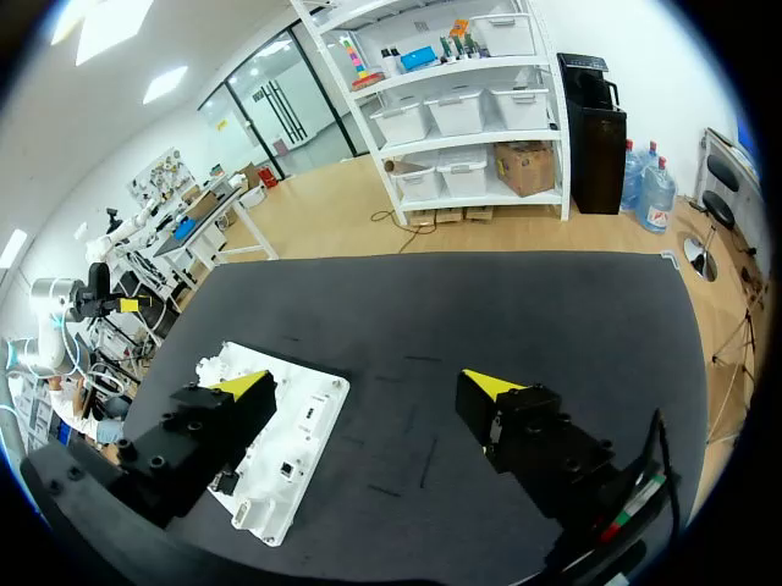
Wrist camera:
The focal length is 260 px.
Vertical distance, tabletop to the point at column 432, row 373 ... 0mm.
